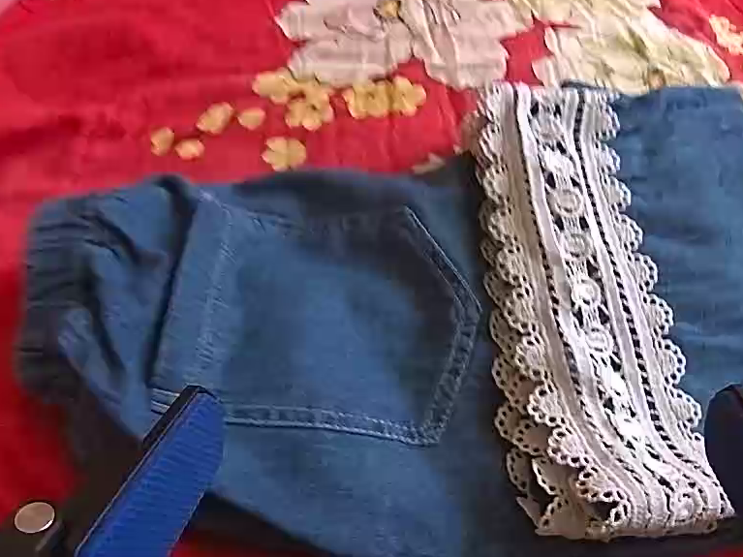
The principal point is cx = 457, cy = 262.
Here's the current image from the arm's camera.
### What is the position of the back pocket in cm, measured from the camera along the axes x forward, y right, z down?
(21.7, -4.6, 3.4)

